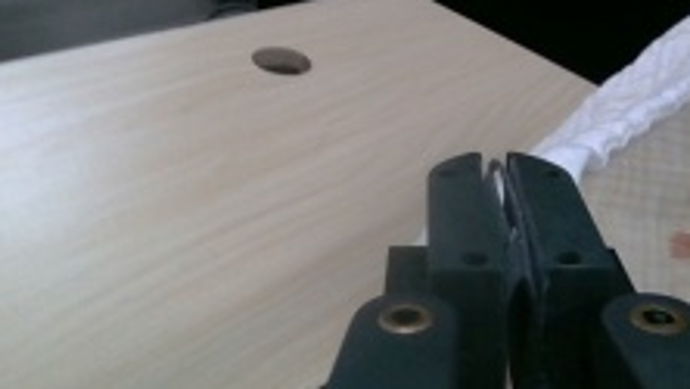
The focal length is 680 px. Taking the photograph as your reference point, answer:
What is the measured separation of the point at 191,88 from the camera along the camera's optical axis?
514 mm

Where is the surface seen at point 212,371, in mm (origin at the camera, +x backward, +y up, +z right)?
(-323, -81, -59)

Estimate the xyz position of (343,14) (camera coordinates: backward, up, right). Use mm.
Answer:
(-672, 180, 0)

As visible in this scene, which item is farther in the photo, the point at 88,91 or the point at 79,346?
the point at 88,91

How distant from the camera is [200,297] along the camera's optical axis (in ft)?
1.174

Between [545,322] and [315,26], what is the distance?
0.595 meters

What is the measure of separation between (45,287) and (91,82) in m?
0.197

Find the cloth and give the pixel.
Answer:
[651,101]

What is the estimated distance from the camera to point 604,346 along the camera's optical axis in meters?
0.063

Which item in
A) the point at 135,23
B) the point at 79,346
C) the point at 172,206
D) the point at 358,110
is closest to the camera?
the point at 79,346

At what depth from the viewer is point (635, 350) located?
5.9cm

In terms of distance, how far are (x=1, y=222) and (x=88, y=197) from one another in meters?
0.045

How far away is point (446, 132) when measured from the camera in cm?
52.9

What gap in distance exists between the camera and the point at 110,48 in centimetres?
54.1

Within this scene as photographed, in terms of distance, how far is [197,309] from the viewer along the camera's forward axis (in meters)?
0.351

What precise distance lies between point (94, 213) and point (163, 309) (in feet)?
0.271

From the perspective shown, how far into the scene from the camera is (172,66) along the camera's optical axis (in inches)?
21.08

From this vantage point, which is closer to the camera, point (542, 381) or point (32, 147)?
point (542, 381)
